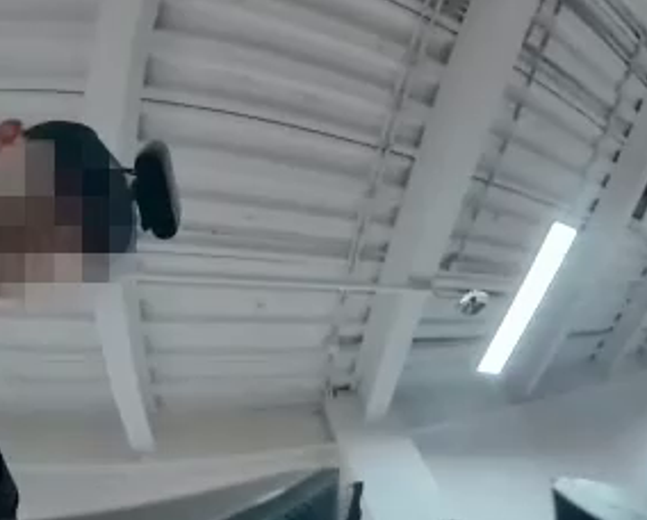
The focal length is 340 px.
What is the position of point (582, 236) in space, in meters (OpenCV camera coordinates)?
(2.270, -0.279, 2.476)

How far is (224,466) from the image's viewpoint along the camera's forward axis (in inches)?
86.02

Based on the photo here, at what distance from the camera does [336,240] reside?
207.8 cm

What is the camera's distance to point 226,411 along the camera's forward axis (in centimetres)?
250.6

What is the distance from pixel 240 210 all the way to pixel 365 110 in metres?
0.831

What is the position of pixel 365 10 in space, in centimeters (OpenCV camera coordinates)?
(12.5, -122.9, 153.6)

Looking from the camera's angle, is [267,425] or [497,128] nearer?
[497,128]

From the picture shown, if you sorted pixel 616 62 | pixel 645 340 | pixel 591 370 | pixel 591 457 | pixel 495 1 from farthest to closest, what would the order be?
1. pixel 645 340
2. pixel 591 370
3. pixel 591 457
4. pixel 616 62
5. pixel 495 1

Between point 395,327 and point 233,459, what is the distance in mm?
1432

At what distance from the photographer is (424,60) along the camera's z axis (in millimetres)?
1688

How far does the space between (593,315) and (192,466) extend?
13.986ft

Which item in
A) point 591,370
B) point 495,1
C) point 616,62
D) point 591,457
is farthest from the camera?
point 591,370

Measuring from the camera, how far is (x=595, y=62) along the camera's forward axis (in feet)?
5.792

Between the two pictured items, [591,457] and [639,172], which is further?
[591,457]

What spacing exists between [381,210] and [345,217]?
224mm

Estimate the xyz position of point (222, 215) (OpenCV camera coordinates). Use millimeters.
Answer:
(-532, -232, 1880)

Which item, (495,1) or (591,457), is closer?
(495,1)

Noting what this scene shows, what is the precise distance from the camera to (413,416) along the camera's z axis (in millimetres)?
2708

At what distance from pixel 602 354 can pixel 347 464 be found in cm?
397.2

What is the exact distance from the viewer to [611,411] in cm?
281.3

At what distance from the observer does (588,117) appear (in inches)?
77.02

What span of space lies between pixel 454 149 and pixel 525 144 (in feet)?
2.681

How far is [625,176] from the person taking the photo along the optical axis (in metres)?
2.094
